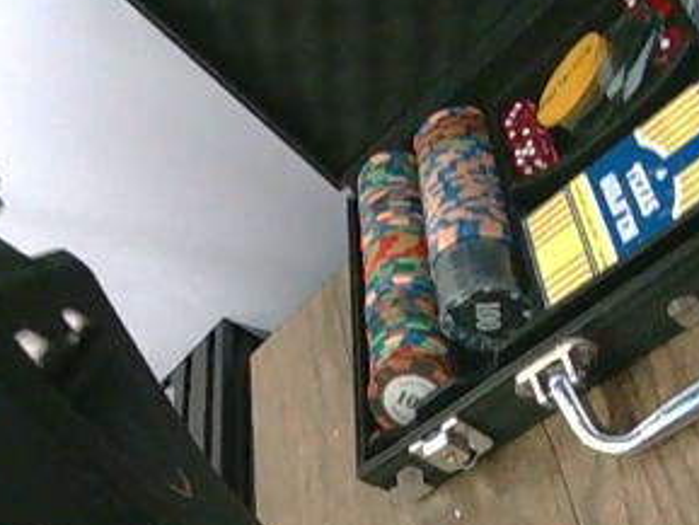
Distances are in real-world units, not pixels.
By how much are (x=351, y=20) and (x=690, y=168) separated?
0.221m

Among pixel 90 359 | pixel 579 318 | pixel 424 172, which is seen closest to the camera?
pixel 90 359

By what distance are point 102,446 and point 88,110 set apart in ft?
1.685

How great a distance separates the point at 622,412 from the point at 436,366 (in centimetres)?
8.1

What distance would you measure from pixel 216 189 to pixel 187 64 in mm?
92

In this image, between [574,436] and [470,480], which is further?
[470,480]

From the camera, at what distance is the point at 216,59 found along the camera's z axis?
21.31 inches

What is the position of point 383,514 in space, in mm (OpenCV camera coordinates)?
(15, 117, 435)

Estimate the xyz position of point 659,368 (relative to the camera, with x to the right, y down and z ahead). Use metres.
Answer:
(0.112, 0.040, 0.357)

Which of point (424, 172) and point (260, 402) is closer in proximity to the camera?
point (424, 172)

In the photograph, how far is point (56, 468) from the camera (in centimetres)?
11.0

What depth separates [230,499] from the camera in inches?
5.86

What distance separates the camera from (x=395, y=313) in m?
0.436

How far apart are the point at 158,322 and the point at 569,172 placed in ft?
1.224

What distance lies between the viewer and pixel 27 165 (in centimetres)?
61.9

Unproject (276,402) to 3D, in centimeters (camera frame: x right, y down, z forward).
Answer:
(-4.5, 8.6, 57.2)

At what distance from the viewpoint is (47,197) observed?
0.635m

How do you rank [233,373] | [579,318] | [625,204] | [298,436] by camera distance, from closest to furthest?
[579,318] → [625,204] → [298,436] → [233,373]

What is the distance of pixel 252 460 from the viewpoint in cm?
57.3

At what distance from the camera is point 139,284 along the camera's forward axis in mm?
685

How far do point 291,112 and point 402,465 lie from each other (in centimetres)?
23.5

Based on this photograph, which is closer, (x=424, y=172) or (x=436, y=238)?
(x=436, y=238)

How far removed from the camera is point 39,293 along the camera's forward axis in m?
0.135
